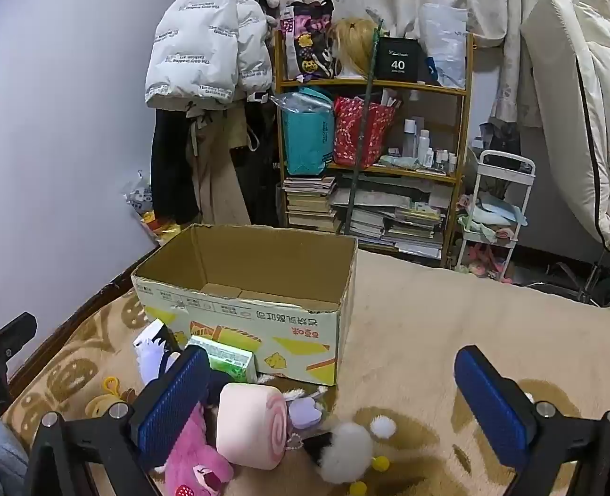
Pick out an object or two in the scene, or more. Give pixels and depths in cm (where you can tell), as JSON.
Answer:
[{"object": "pink plush", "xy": [193, 460], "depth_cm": 19.0}, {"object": "white trolley", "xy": [494, 215], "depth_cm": 80.6}, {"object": "white fluffy pom-pom toy", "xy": [348, 451], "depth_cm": 19.9}, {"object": "green pack", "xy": [226, 358], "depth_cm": 27.4}, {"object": "pink swirl-roll cushion", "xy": [251, 425], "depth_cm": 20.9}, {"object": "folded mattress", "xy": [584, 107]}]

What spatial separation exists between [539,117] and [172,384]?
4.249 feet

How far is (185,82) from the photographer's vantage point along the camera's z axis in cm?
66.6

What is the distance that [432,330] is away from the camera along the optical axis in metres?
0.357

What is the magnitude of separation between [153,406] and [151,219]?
1.180 metres

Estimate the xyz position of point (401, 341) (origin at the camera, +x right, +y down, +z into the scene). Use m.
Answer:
(0.123, 0.120, 0.345)

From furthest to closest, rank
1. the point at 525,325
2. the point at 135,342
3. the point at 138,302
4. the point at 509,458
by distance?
1. the point at 138,302
2. the point at 525,325
3. the point at 135,342
4. the point at 509,458

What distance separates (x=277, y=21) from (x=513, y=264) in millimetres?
1472

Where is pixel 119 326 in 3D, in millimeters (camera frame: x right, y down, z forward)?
(-313, 124, 399)

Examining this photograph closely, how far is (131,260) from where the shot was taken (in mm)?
1190

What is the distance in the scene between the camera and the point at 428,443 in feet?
0.727

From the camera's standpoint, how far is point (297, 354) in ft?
0.902

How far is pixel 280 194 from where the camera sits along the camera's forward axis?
1.190 m

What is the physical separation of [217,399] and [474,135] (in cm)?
121.7

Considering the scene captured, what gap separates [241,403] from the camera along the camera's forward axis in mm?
223

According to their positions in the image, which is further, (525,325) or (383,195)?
(383,195)

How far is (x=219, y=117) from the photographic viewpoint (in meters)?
1.007

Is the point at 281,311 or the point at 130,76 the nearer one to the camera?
the point at 281,311
